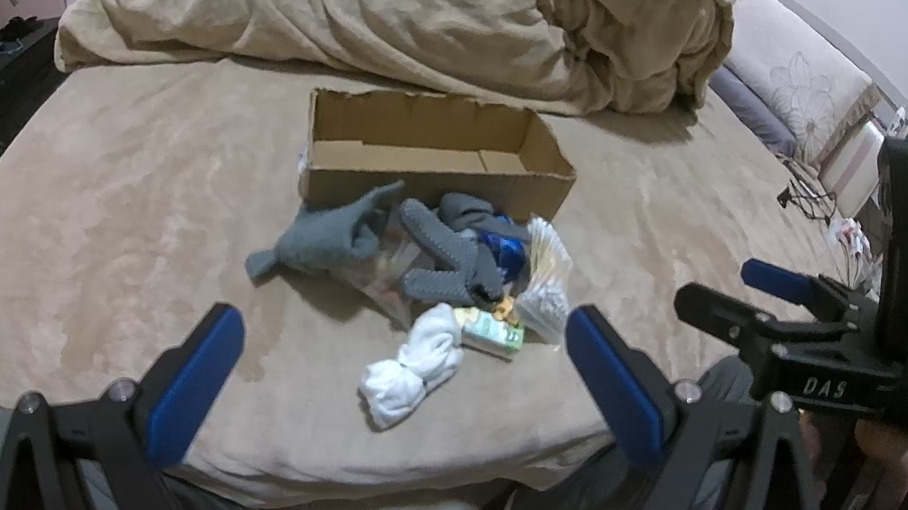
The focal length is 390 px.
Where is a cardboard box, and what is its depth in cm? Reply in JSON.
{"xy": [494, 153], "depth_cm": 45.6}
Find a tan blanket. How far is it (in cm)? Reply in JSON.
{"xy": [564, 16], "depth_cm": 53.2}
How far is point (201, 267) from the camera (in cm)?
28.9
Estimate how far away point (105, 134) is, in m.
0.37
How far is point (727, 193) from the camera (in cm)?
53.9
